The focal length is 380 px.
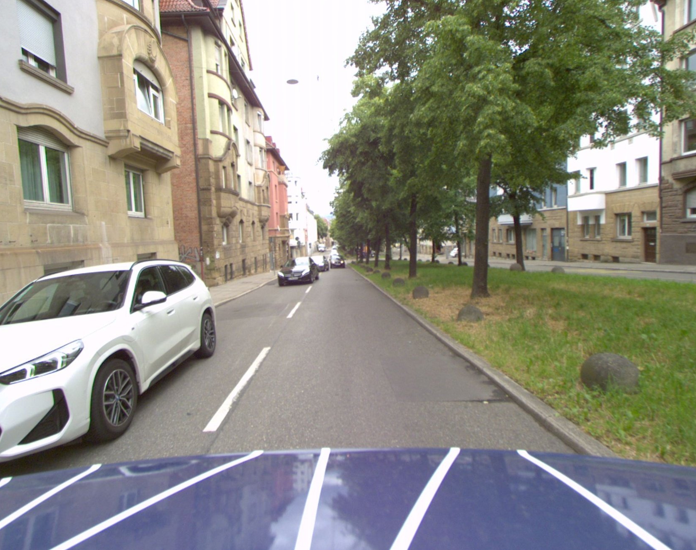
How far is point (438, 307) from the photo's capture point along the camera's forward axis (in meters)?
10.3

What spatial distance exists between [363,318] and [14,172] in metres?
8.30

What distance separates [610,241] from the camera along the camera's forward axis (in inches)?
1049

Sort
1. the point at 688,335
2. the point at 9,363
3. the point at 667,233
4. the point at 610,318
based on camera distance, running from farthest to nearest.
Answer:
the point at 667,233
the point at 610,318
the point at 688,335
the point at 9,363

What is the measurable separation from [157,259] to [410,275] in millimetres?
12292

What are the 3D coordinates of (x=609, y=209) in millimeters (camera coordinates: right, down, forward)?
(17335, -4447, 26508)

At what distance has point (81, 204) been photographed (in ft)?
31.7

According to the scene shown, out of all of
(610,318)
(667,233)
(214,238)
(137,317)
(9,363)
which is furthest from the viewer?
(667,233)

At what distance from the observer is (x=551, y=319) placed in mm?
7259

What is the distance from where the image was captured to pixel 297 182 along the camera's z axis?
232ft

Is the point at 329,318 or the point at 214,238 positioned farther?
the point at 214,238

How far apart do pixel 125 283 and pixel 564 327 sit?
22.4 feet

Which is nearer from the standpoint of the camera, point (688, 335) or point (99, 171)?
point (688, 335)

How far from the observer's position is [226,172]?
21280 millimetres

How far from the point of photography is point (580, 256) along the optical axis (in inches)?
1176

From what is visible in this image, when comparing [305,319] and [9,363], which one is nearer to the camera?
[9,363]

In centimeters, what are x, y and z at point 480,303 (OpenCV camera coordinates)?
(310, 66, 934)

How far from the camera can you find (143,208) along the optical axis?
13.4m

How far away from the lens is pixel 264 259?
34.7 m

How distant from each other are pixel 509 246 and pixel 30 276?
4130cm

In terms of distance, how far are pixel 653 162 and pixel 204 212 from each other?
2549cm

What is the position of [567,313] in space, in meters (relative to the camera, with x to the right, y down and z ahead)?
(4.31, 0.74, 7.89)

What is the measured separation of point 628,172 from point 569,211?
577 centimetres
